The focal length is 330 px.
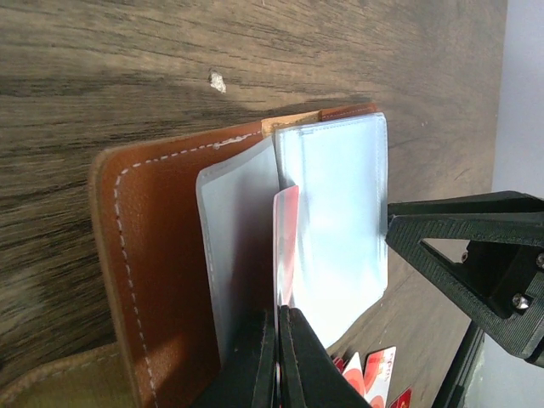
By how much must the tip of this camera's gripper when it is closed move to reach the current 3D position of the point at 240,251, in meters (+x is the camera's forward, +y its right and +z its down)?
(0.002, -0.011, -0.022)

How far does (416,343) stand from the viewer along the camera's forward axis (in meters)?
0.29

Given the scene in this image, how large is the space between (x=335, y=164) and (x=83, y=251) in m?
0.10

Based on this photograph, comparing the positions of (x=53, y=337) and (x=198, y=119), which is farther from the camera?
(x=198, y=119)

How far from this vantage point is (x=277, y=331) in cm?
8.1

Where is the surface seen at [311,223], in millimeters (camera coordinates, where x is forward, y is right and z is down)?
(135, 14, 7)

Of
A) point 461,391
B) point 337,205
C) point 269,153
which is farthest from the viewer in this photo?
point 461,391

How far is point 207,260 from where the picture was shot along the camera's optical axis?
0.08 metres

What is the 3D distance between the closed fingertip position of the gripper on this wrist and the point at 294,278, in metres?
0.04

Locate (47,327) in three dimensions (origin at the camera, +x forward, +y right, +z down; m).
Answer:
(0.072, -0.050, 0.027)

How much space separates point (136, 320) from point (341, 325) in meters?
0.11

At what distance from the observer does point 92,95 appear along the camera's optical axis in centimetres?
7.4

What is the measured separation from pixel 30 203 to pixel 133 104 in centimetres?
3.2

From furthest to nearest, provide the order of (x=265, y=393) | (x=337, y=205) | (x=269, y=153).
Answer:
(x=337, y=205) → (x=269, y=153) → (x=265, y=393)

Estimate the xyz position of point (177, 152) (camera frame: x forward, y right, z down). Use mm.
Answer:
(86, -25, -14)

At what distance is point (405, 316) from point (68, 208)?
0.834 ft

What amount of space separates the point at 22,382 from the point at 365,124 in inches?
5.60

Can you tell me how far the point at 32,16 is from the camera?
65mm

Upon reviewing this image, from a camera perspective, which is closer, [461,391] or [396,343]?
[396,343]

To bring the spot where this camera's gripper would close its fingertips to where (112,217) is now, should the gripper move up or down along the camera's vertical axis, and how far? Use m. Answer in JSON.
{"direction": "up", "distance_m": 0.032}

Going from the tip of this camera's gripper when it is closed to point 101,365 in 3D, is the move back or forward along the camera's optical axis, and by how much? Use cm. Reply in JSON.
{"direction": "back", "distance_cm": 1.7}

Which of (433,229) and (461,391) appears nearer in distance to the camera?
(433,229)

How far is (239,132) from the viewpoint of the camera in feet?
0.34

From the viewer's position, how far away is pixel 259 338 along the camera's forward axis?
73mm

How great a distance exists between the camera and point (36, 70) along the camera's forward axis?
6.6 centimetres

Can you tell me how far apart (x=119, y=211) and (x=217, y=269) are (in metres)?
0.03

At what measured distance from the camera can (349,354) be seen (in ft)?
0.63
